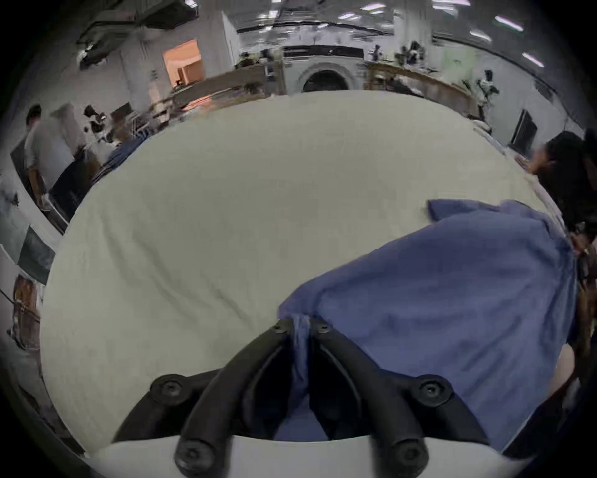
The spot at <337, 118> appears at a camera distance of 13.9 inches.
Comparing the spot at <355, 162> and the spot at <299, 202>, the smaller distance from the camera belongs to the spot at <299, 202>.
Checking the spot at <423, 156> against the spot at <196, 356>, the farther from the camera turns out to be the spot at <423, 156>.
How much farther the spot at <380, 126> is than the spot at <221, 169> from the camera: 2.8 inches.
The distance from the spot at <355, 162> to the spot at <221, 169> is 8.0 inches.
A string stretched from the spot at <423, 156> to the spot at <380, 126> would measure 5.2 inches.
